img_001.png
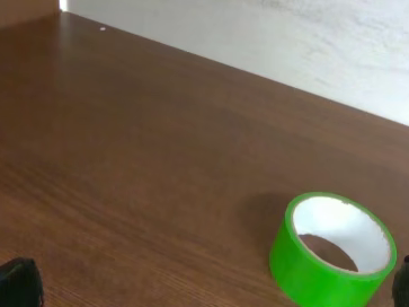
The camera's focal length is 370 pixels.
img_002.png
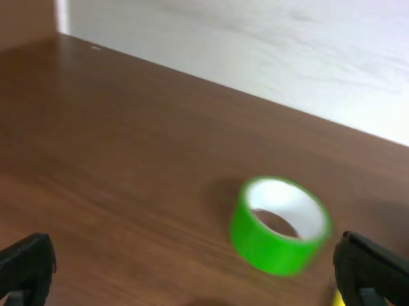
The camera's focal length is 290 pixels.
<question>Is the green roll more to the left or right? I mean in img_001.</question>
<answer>right</answer>
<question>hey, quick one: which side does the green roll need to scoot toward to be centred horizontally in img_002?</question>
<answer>left</answer>
